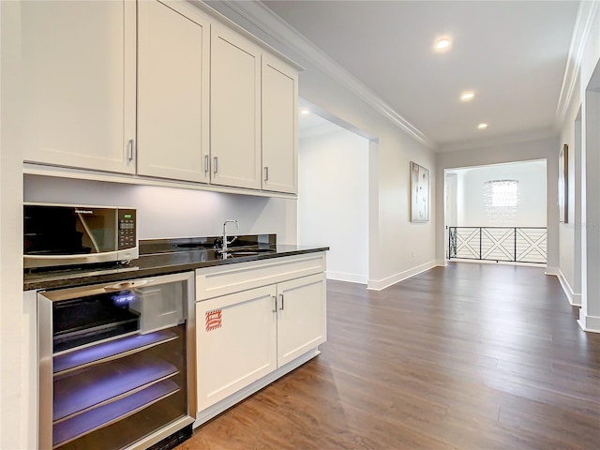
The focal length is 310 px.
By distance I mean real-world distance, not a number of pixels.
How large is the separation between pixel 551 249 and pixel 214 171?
7.21 meters

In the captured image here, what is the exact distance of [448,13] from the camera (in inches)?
105

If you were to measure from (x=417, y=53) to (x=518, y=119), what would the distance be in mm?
3438

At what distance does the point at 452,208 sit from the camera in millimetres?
11227

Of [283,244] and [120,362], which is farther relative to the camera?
[283,244]

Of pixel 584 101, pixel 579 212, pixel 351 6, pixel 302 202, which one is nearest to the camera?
pixel 351 6

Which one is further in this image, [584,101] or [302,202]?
[302,202]

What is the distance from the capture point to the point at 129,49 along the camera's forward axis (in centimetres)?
159

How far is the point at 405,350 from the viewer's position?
2.67m

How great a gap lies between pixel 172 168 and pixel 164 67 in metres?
0.56

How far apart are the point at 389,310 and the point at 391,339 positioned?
0.95 metres

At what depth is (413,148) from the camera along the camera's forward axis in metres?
6.33

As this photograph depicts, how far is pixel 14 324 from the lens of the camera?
0.94 meters

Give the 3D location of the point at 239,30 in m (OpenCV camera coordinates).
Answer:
(-0.42, -1.34, 2.14)

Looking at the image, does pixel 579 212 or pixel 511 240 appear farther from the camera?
pixel 511 240

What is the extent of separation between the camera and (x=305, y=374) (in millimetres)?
2252

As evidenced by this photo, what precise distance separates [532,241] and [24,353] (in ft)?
41.9

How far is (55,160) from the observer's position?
4.47 ft

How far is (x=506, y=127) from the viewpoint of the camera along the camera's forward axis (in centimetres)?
595

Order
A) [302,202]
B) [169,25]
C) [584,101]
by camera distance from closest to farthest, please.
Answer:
[169,25], [584,101], [302,202]

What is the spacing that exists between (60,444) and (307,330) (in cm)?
152

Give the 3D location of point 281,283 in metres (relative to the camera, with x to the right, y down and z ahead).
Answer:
(-0.13, 0.40, 2.12)

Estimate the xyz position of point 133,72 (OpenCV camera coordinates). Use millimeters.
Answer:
(-862, -789, 1607)
